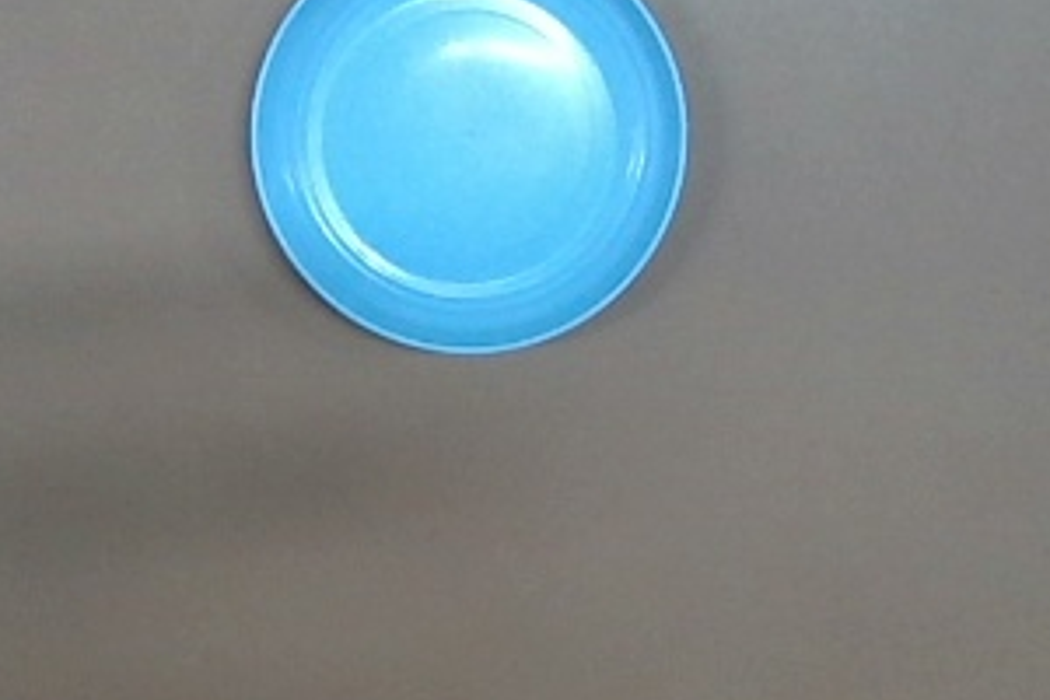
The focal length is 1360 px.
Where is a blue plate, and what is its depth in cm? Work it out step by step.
Position in the image: (470, 96)
Edge pixels: (253, 136), (684, 136)
Span in the image = 684 − 253 = 431 px
Physical span ≈ 19.6 cm
Depth = focal length × physical span / span in the image = 1360 × 19.6 / 431 = 61.8 cm
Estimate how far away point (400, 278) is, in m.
0.639
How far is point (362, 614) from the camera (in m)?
0.675
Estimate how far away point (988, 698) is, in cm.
67.0
